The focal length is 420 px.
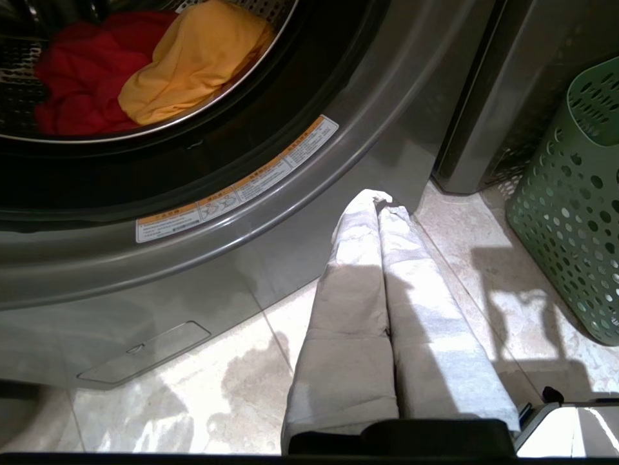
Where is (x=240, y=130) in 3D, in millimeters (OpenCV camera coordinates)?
(-72, -105, 444)

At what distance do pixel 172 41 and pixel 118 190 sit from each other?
0.17 metres

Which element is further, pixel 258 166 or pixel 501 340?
pixel 501 340

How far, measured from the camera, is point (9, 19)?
2.105 ft

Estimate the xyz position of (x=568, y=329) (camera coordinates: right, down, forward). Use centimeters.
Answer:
(44.8, 16.7, 69.4)

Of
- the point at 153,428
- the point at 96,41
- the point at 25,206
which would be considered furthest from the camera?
the point at 153,428

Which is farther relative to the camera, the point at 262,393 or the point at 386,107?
the point at 262,393

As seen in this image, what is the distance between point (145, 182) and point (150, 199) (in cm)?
2.0

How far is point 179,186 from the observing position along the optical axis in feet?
1.37

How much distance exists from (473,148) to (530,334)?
0.33 m

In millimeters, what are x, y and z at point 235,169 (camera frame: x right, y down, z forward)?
(-76, -64, 435)

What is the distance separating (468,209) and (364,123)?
1.398 feet

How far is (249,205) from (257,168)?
0.141 ft

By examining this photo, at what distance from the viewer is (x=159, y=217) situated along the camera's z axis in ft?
1.39

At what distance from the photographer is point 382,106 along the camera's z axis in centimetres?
44.9

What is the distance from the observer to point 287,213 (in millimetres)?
489

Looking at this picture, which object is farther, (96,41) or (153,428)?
(153,428)

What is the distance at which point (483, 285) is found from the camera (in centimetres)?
73.0

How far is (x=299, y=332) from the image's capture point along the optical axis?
2.334 ft

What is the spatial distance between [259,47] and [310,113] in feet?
0.33

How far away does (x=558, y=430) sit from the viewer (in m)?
0.41

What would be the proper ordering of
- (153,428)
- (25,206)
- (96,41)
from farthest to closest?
1. (153,428)
2. (96,41)
3. (25,206)

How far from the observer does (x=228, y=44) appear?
0.45m
